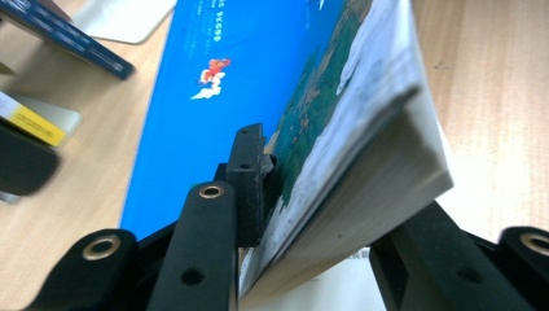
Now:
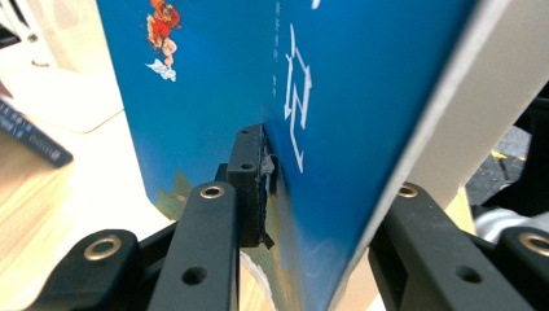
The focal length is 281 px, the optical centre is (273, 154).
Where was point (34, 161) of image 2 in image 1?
[105, 77]
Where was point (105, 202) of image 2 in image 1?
hidden
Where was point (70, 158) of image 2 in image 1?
[132, 69]
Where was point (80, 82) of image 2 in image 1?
out of view
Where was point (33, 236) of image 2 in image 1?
[120, 139]
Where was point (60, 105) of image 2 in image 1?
[112, 22]
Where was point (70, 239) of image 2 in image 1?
hidden
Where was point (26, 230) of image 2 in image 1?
[114, 135]
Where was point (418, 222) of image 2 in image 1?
on the gripper
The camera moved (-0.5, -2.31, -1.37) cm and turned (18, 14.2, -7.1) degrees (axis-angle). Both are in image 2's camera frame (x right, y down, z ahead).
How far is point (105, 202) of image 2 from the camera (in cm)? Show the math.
Match in image 1: hidden, so can't triangulate
Depth by eye ≈ 21.3 cm
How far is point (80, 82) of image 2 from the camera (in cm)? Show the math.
Match in image 1: out of view, so can't triangulate
Depth by eye ≈ 33.6 cm
